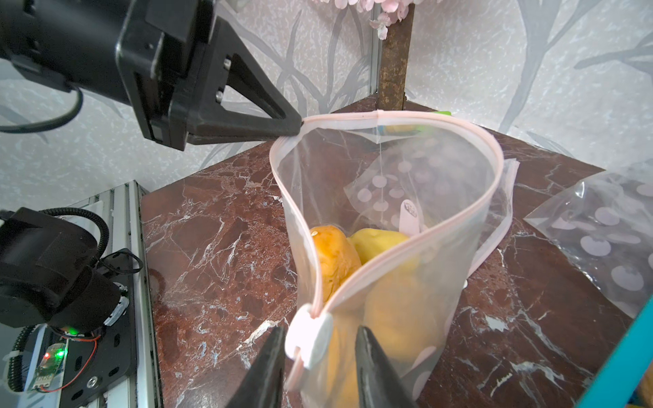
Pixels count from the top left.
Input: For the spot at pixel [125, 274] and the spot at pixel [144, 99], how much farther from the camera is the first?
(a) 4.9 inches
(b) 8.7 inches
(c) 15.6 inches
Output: b
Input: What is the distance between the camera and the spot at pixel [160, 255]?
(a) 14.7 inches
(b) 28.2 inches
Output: a
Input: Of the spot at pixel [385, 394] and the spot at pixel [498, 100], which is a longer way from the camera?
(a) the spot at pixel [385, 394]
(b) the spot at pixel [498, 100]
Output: b
